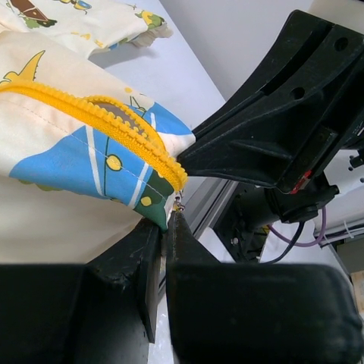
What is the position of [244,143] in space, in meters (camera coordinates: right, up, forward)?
(0.037, 0.023, 0.178)

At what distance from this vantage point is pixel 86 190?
0.353ft

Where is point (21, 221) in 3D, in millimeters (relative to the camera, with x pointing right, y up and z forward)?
(-75, -19, 137)

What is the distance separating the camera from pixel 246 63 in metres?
0.691

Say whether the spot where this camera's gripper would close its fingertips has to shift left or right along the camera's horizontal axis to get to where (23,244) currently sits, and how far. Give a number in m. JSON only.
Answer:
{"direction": "left", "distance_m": 0.070}

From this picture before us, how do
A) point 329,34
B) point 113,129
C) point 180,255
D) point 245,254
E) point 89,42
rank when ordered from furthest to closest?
point 245,254 > point 89,42 > point 329,34 > point 113,129 > point 180,255

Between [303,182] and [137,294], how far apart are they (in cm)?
16.6

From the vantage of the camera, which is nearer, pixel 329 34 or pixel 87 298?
pixel 87 298

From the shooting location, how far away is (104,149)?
0.351 ft

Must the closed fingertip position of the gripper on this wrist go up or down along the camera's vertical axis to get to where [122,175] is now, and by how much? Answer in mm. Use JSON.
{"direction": "up", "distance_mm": 20}

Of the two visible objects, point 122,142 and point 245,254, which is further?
point 245,254

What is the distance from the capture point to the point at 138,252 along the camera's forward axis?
90 mm

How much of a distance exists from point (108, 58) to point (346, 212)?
0.639m

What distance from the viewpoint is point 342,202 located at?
2.392ft

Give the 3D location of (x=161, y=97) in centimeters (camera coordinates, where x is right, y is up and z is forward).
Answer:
(-3.5, 14.0, 49.3)

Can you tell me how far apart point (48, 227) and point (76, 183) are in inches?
1.88

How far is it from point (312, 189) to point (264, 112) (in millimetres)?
287

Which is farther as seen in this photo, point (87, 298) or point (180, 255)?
point (180, 255)

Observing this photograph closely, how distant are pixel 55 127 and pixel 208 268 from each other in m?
0.090

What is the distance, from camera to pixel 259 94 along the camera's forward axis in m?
0.177

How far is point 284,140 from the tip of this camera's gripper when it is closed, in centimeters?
9.9

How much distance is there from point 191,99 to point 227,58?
20.6 cm

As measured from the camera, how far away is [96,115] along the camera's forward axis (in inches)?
4.20

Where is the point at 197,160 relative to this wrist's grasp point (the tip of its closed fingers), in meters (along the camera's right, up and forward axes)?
(0.017, 0.030, 0.020)

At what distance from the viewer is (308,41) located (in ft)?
0.572

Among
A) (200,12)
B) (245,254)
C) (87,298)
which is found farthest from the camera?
(200,12)

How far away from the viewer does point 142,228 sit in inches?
4.52
